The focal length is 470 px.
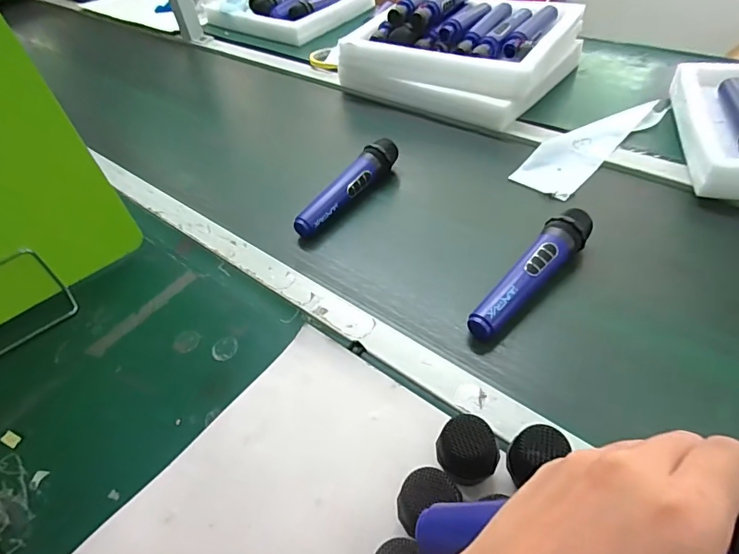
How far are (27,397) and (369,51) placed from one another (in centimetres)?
71.7

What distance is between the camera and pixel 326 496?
39.6cm

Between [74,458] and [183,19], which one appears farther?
[183,19]

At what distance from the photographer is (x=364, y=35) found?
856mm

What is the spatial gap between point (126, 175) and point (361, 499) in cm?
62.2

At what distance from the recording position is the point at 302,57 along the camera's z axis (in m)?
1.08

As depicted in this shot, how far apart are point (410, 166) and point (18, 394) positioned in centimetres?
57.9

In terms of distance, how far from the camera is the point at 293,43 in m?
1.08

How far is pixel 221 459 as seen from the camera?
16.63 inches

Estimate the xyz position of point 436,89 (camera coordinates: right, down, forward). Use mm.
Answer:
(114, -319, 792)

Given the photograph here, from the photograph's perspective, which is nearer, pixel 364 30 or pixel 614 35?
pixel 364 30

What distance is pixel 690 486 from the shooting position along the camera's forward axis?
0.16m

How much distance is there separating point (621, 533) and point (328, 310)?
15.68 inches

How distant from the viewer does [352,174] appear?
2.126ft

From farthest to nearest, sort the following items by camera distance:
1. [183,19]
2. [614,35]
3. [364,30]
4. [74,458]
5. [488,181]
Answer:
[614,35], [183,19], [364,30], [488,181], [74,458]

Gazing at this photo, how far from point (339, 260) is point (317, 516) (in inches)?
12.23

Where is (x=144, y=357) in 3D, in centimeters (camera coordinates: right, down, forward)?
(-24.6, 8.8, 50.9)

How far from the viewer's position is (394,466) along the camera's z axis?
400 mm

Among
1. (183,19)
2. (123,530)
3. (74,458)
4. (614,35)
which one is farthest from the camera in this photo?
(614,35)

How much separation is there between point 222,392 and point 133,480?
106mm

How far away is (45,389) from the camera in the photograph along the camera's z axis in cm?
50.0

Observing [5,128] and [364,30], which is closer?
[5,128]

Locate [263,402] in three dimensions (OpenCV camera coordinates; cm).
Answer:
(-10.4, 12.3, 45.7)
